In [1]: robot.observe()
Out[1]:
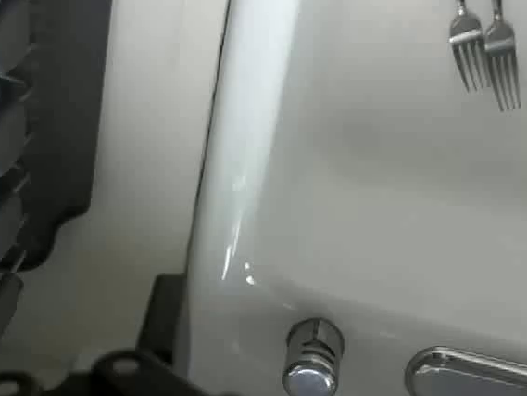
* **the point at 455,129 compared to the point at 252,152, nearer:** The point at 252,152.
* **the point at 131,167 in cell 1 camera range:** 0.509 m.
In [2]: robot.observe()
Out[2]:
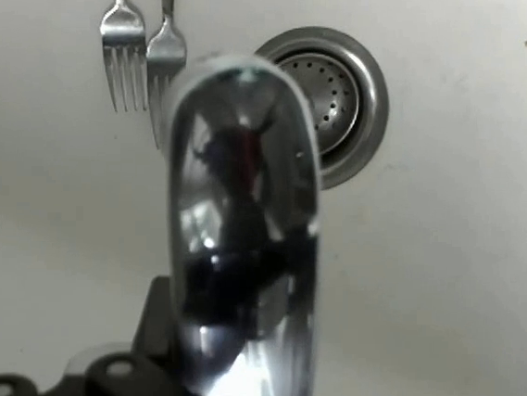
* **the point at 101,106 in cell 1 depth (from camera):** 0.489 m.
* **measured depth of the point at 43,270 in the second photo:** 0.453 m.
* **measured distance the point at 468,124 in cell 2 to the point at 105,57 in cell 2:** 0.263 m.
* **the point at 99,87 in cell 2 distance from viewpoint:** 0.439 m.
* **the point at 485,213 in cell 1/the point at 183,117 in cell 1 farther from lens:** The point at 485,213 in cell 1.
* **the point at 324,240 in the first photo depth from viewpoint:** 0.709 m.
